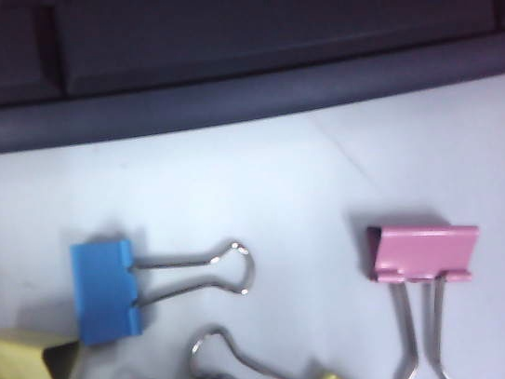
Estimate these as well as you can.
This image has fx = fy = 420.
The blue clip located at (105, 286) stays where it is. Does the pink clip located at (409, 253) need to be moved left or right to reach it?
Left.

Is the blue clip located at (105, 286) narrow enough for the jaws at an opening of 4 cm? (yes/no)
Yes.

